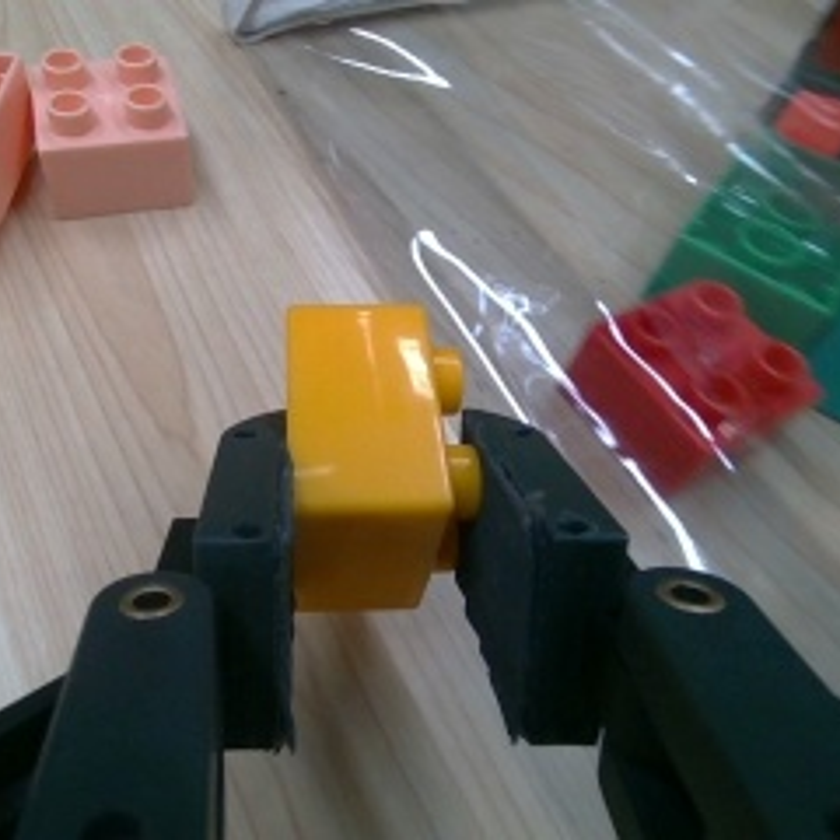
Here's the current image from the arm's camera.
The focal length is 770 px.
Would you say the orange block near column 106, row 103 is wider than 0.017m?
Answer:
yes
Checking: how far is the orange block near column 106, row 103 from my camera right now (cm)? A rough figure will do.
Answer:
17
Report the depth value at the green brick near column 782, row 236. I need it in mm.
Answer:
155
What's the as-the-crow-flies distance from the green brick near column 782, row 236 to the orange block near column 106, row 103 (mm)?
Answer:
145
